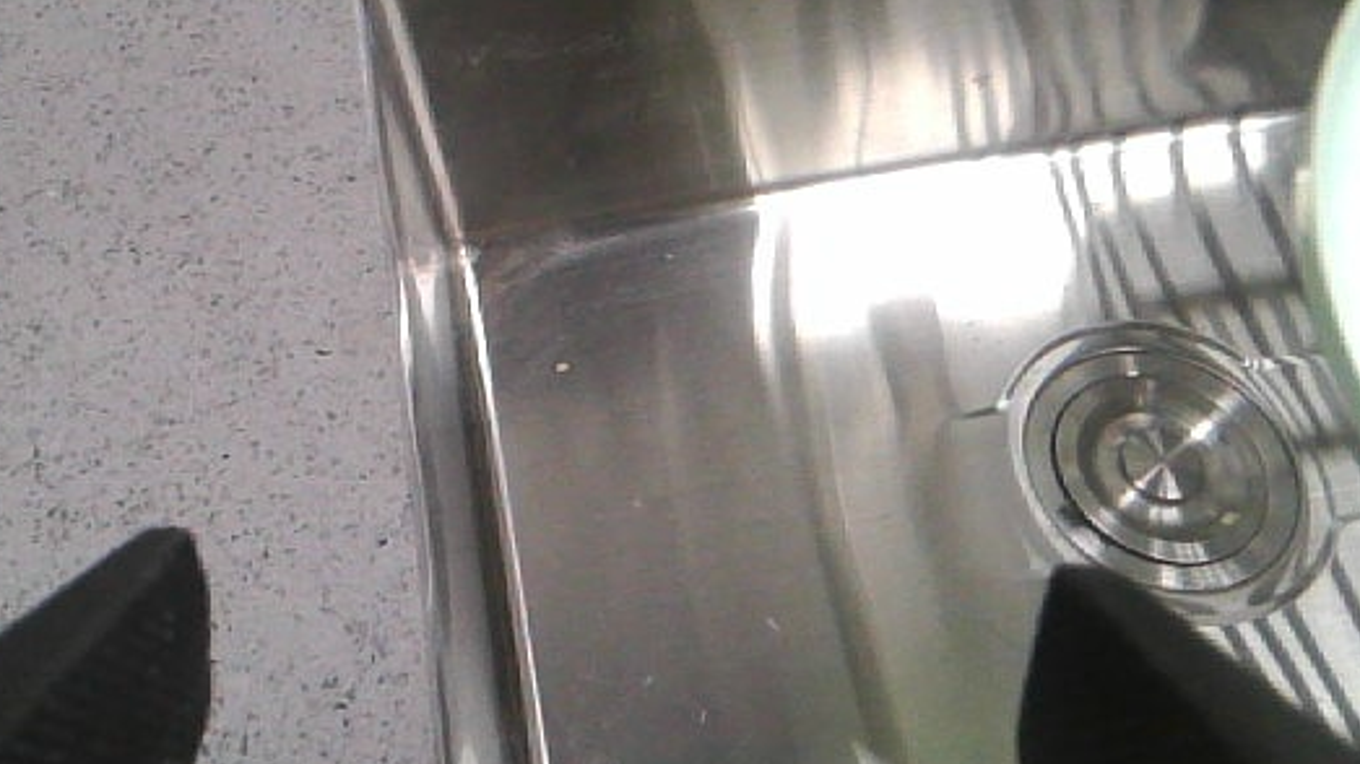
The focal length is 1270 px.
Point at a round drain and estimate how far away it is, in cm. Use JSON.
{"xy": [1153, 461], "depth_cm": 52.6}
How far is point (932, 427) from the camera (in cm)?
53.6
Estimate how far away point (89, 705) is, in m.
0.089
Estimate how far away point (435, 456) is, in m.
0.334
